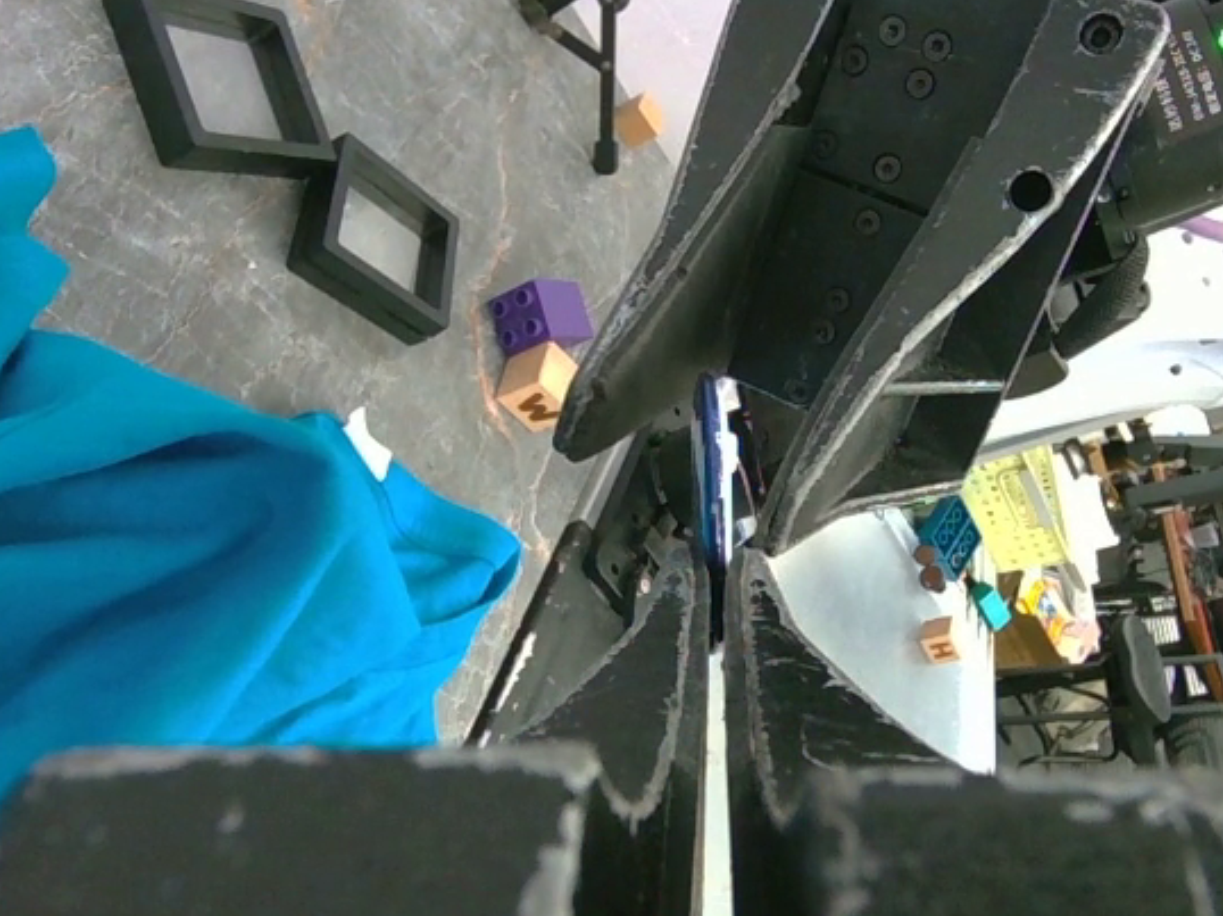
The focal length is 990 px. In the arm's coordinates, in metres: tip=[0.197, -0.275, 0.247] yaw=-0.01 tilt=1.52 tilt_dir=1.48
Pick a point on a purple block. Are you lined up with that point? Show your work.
Purple block: at (539, 314)
Spot straight below the gripper: (191, 733)
Offset right in the picture ≈ 0.145 m
Offset up in the picture ≈ 0.261 m
Picture right, in the arm's axes = (cos(yaw), sin(yaw)) = (cos(-0.01), sin(-0.01)) = (1.000, -0.010)
Picture up, in the arm's axes = (-sin(yaw), cos(yaw)) = (0.010, 1.000)
Move = offset right · picture right + offset up · picture up = 0.145 · (1.000, -0.010) + 0.261 · (0.010, 1.000) = (0.148, 0.260) m
Goal = tip + move = (0.197, -0.275) + (0.148, 0.260) = (0.345, -0.015) m
Length of the move = √(0.148² + 0.260²) = 0.299 m
Lined up (within 0.02 m)? 0.299 ≥ 0.02, so no
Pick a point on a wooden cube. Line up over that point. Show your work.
Wooden cube: at (539, 380)
Spot straight below the gripper: (191, 733)
Offset right in the picture ≈ 0.154 m
Offset up in the picture ≈ 0.227 m
Picture right, in the arm's axes = (cos(yaw), sin(yaw)) = (cos(-0.01), sin(-0.01)) = (1.000, -0.010)
Picture up, in the arm's axes = (-sin(yaw), cos(yaw)) = (0.010, 1.000)
Move = offset right · picture right + offset up · picture up = 0.154 · (1.000, -0.010) + 0.227 · (0.010, 1.000) = (0.156, 0.225) m
Goal = tip + move = (0.197, -0.275) + (0.156, 0.225) = (0.353, -0.050) m
Length of the move = √(0.156² + 0.225²) = 0.274 m
Already lined up (within 0.02 m)? 0.274 ≥ 0.02, so no
